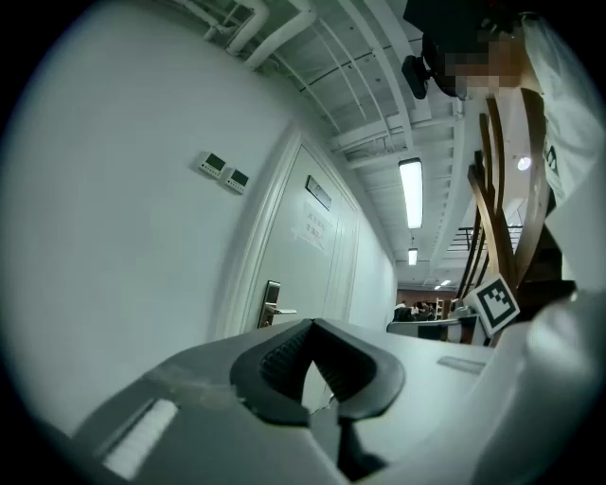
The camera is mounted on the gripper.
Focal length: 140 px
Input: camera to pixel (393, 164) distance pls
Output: I'd estimate 1223 mm.
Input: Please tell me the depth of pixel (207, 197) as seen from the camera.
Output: Close to 445 mm.
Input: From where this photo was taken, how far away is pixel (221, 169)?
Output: Looks like 469 mm.
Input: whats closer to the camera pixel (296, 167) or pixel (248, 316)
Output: Pixel (248, 316) is nearer the lens.
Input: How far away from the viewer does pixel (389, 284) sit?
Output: 2966 mm or so.
